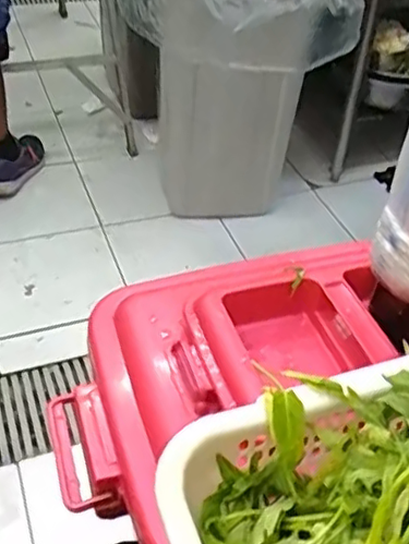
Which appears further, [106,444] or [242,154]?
[242,154]

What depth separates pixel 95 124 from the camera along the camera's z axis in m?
1.900

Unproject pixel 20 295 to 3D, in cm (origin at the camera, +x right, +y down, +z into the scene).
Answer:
(-39.7, 5.1, 142.9)

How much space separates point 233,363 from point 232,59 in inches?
34.71

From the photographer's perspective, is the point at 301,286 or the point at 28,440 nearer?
the point at 301,286

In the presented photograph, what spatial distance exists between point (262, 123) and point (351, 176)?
18.09 inches

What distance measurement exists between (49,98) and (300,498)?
1751mm

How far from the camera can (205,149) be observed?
5.060 feet

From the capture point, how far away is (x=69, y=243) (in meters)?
1.566

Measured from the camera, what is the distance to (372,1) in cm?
147.6

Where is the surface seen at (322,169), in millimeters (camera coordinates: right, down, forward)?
(323, -282, 1801)

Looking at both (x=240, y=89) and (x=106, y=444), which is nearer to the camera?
(x=106, y=444)

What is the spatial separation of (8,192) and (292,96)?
80.3 cm

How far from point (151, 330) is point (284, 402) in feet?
0.756

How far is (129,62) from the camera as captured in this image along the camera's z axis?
1.792m

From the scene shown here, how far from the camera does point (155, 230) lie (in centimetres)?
164.9

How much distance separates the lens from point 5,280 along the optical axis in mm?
1462

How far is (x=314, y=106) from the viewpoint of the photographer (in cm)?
166.8

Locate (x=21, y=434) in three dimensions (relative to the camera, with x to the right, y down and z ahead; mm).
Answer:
(-330, 292, 1209)

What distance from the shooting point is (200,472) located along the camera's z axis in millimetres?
430

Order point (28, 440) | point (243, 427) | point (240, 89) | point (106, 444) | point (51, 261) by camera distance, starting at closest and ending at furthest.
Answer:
point (243, 427) → point (106, 444) → point (28, 440) → point (240, 89) → point (51, 261)

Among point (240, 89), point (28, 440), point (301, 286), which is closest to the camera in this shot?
point (301, 286)

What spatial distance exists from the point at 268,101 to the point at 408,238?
3.034 feet
